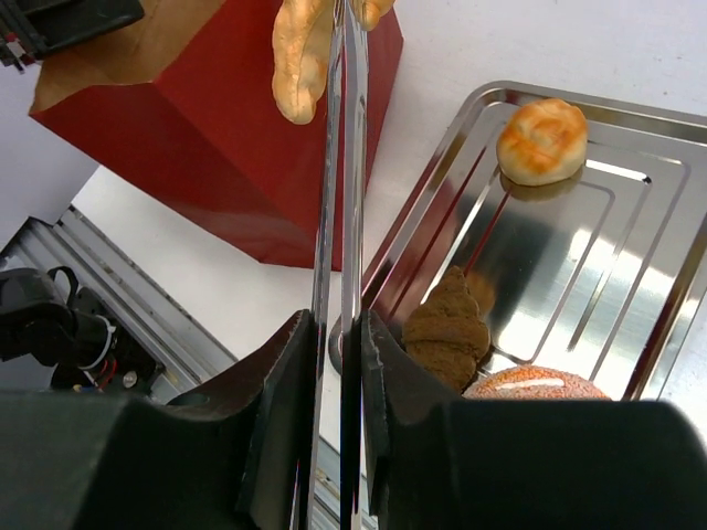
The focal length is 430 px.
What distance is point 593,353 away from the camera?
0.34m

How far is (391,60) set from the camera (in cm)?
49.7

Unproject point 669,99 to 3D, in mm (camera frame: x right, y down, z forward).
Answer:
(292, -159, 395)

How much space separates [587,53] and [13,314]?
62.8cm

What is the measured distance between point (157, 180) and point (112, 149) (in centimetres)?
4.1

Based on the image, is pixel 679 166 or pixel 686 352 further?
pixel 679 166

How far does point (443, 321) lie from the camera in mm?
347

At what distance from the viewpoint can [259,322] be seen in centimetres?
47.5

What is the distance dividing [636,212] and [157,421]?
426 mm

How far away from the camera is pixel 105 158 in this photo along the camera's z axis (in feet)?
1.03

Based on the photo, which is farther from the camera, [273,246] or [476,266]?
[273,246]

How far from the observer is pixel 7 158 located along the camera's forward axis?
0.63 metres

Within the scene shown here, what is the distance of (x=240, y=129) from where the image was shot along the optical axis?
28.5cm

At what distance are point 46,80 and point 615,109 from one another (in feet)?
1.54

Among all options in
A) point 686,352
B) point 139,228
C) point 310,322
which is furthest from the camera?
point 139,228

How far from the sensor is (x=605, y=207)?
38.2 centimetres

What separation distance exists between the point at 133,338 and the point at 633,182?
56.3 cm

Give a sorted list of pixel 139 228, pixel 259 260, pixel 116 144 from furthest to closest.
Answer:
pixel 139 228 > pixel 259 260 > pixel 116 144

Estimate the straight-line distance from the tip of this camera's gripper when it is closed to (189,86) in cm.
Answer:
17.9

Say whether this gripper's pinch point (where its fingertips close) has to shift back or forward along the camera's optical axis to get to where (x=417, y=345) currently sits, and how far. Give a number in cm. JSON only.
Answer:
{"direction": "forward", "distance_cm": 20.7}

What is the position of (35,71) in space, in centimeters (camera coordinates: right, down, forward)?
(-45.3, -28.5, 60.9)

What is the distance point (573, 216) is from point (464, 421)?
406 mm

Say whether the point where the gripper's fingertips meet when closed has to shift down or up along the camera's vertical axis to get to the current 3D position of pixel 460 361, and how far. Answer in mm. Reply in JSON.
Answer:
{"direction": "down", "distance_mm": 56}

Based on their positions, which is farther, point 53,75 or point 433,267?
point 433,267

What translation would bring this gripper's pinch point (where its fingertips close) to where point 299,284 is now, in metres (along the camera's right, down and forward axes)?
(-0.053, -0.003, 0.323)

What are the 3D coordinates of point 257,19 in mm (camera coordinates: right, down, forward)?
(-59, -156, 265)

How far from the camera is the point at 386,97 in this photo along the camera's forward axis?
0.50 m
